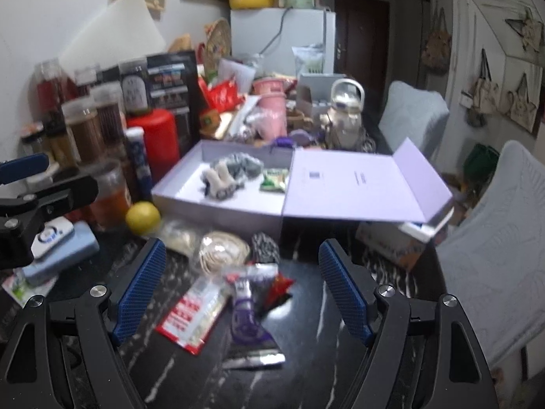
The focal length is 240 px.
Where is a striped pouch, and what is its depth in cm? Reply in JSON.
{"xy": [265, 246], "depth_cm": 29.5}
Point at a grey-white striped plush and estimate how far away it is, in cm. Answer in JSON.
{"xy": [230, 172], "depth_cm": 47.1}
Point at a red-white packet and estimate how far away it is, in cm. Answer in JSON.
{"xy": [195, 313], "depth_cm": 25.3}
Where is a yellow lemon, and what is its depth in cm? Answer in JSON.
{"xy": [143, 217], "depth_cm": 35.3}
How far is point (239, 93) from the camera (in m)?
0.680
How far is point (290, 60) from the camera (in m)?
1.046
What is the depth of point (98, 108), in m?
0.341
